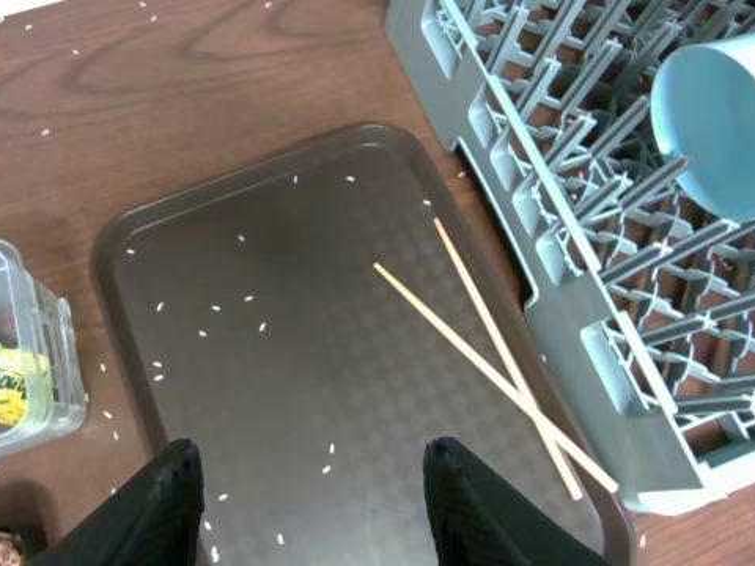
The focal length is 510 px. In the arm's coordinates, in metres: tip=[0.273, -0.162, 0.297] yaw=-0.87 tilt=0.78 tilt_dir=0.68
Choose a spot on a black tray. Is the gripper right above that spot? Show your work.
Black tray: pixel (349, 378)
Going straight down, the gripper lands at: (300, 457)
Error right in the image: about 0.037 m
Error up in the image: about 0.059 m
Image right, in the arm's axes = (cos(yaw), sin(yaw)) = (cos(-0.87), sin(-0.87)) = (0.645, -0.764)
Image up, in the arm's axes = (-sin(yaw), cos(yaw)) = (0.764, 0.645)
Move = error right * image right + error up * image up = 0.037 * (0.645, -0.764) + 0.059 * (0.764, 0.645) = (0.069, 0.010) m
Goal = tip + move = (0.273, -0.162) + (0.069, 0.010) = (0.342, -0.152) m
Length of the move = sqrt(0.069^2 + 0.010^2) = 0.070 m
Lined up (within 0.02 m)? 0.070 >= 0.02, so no
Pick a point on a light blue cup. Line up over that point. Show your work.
Light blue cup: pixel (730, 110)
Going straight down, the gripper lands at: (300, 457)
Error right in the image: about 0.261 m
Error up in the image: about 0.206 m
Image right, in the arm's axes = (cos(yaw), sin(yaw)) = (cos(-0.87), sin(-0.87)) = (0.645, -0.764)
Image up, in the arm's axes = (-sin(yaw), cos(yaw)) = (0.764, 0.645)
Move = error right * image right + error up * image up = 0.261 * (0.645, -0.764) + 0.206 * (0.764, 0.645) = (0.326, -0.067) m
Goal = tip + move = (0.273, -0.162) + (0.326, -0.067) = (0.599, -0.229) m
Length of the move = sqrt(0.326^2 + (-0.067)^2) = 0.333 m
Lined up before the move (within 0.02 m)? 0.333 >= 0.02, so no
